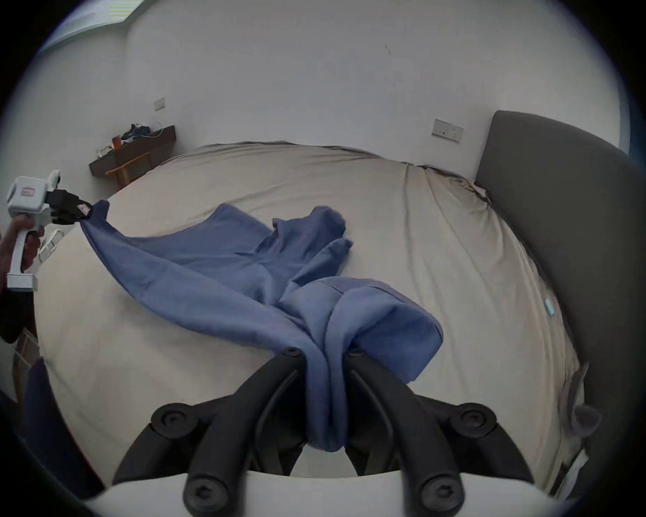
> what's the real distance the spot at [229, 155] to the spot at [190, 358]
105.1 cm.
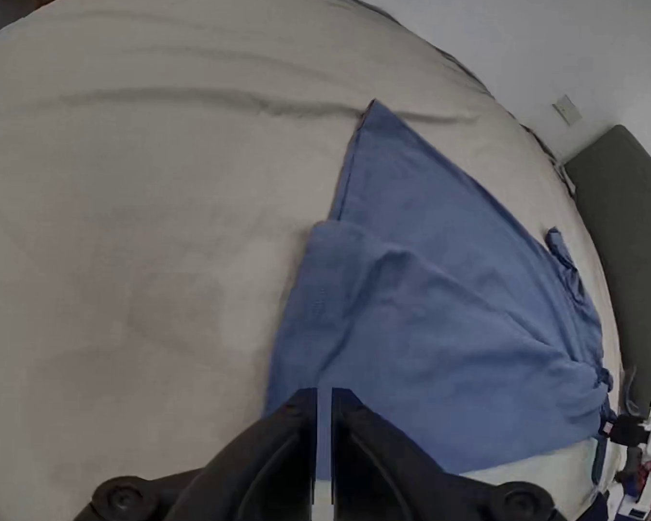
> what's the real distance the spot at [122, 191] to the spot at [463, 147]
48.2 cm.
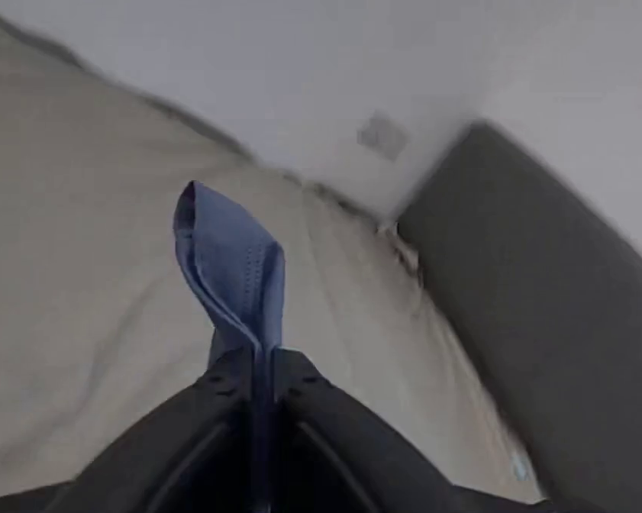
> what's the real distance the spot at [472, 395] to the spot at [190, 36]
113.7 cm.
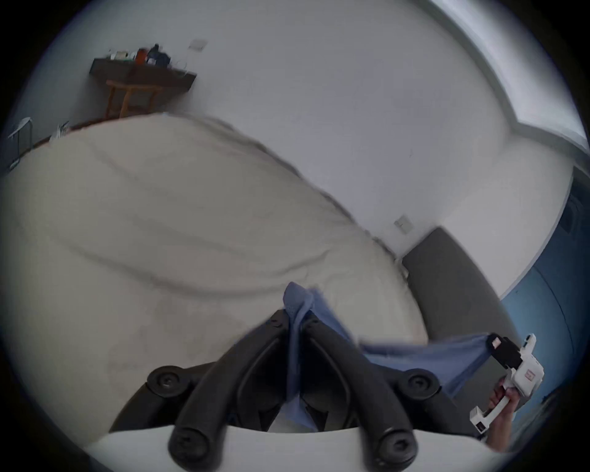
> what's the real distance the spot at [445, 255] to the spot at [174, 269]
150.5 cm.
